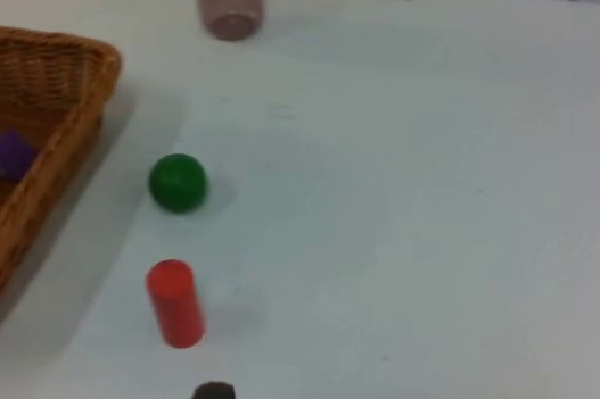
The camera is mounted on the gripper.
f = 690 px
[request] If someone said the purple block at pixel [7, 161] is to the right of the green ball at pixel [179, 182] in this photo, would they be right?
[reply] no
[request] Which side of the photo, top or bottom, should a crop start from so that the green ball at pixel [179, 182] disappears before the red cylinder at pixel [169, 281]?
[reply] top
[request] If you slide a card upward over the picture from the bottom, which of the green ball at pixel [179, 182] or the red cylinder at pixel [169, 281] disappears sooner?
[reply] the red cylinder
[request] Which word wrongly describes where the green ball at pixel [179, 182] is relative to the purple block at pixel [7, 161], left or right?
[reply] left
